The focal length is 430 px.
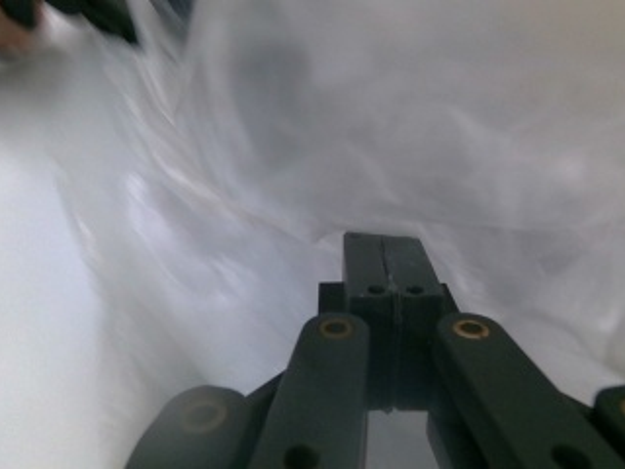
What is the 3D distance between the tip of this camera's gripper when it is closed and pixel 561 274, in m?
0.081

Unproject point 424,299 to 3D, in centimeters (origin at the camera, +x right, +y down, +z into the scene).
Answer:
(2.1, 1.2, 7.7)

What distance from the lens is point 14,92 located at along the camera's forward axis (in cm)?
25.8

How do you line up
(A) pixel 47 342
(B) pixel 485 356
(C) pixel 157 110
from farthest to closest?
1. (C) pixel 157 110
2. (A) pixel 47 342
3. (B) pixel 485 356

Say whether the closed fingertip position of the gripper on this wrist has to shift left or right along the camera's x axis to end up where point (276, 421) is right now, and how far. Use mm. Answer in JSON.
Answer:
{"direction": "left", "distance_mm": 20}

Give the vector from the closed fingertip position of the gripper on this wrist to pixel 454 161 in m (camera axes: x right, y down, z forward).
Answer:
(0.042, -0.036, 0.059)

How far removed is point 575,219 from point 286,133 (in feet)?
0.410

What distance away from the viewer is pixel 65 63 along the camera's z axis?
0.862ft

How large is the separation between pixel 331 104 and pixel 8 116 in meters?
0.183

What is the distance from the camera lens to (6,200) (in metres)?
0.199

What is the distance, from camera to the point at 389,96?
183 mm

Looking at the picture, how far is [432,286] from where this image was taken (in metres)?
0.080

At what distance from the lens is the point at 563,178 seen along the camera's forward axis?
0.157 meters

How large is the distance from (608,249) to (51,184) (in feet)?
0.758

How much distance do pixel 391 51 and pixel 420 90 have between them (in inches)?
0.90

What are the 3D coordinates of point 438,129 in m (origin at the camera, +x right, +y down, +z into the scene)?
(0.053, -0.044, 0.175)

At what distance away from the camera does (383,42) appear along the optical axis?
0.609 ft

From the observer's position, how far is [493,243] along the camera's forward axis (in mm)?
160

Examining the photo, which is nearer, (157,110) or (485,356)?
(485,356)

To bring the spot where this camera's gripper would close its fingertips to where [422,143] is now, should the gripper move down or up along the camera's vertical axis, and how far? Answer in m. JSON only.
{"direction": "up", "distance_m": 0.045}

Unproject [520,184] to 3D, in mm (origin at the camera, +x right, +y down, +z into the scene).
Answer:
(82, -20, 162)

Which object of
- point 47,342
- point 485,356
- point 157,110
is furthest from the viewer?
point 157,110

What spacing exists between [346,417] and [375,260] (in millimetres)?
42

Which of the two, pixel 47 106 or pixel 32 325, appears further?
pixel 47 106

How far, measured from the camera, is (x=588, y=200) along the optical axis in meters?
0.152

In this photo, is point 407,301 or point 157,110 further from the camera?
point 157,110

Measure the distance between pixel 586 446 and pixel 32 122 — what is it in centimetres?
27.3
